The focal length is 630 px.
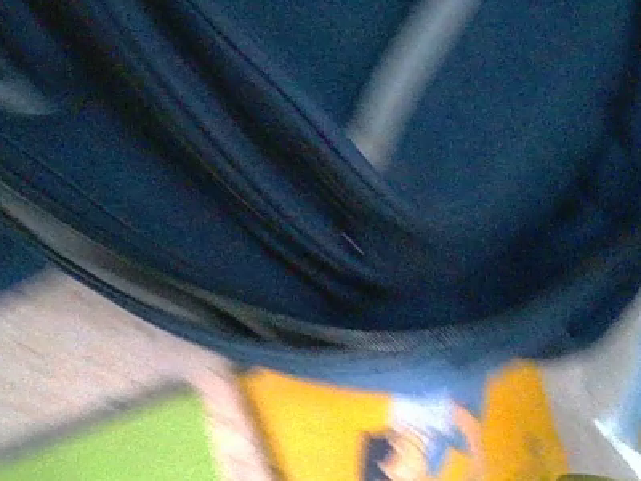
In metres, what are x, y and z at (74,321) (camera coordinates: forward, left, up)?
(0.193, 0.079, -0.026)

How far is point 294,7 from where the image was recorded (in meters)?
0.155

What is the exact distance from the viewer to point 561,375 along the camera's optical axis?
0.349 m

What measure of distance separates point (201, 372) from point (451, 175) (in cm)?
10.9

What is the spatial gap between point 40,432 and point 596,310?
0.200 m

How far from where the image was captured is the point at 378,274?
18.0cm

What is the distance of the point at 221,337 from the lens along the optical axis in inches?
6.23

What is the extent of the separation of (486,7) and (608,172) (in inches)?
3.59

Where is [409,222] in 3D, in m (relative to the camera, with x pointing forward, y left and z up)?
(0.174, -0.024, 0.005)

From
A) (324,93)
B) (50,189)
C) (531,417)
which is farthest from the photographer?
(531,417)

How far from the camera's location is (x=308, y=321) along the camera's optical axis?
0.165 m

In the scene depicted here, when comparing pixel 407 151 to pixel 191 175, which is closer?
pixel 191 175

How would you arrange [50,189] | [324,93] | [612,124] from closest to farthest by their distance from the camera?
[50,189] < [324,93] < [612,124]

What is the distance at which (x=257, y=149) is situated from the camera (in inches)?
5.98

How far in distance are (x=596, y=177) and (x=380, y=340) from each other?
0.130m

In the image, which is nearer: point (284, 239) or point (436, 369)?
point (284, 239)

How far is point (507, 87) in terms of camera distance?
0.674ft

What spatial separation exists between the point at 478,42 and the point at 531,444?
202 millimetres

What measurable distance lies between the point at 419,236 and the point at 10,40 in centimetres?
11.4

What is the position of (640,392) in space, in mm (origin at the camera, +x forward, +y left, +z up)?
(395, -195, -93)

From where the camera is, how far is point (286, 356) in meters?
0.162

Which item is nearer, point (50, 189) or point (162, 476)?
point (50, 189)

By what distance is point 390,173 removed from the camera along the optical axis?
17.1 centimetres
